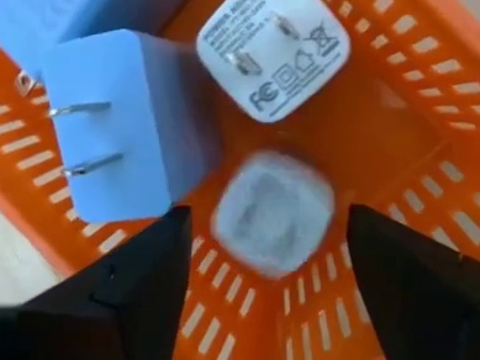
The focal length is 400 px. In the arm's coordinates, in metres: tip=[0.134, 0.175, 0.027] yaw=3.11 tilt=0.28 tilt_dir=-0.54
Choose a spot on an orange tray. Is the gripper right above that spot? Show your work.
Orange tray: pixel (433, 132)
Going straight down, the gripper lands at: (285, 199)
Offset right in the image ≈ 0.046 m
Offset up in the image ≈ 0.020 m
Image right, in the arm's axes = (cos(yaw), sin(yaw)) = (cos(3.11), sin(3.11)) = (-1.000, 0.032)
Image up, in the arm's axes = (-sin(yaw), cos(yaw)) = (-0.032, -1.000)
Move = offset right * image right + offset up * image up = 0.046 * (-1.000, 0.032) + 0.020 * (-0.032, -1.000) = (-0.047, -0.019) m
Goal = tip + move = (0.134, 0.175) + (-0.047, -0.019) = (0.087, 0.156) m
Length of the move = sqrt((-0.047)^2 + (-0.019)^2) = 0.051 m
Lined up (within 0.02 m)? 0.051 >= 0.02, so no
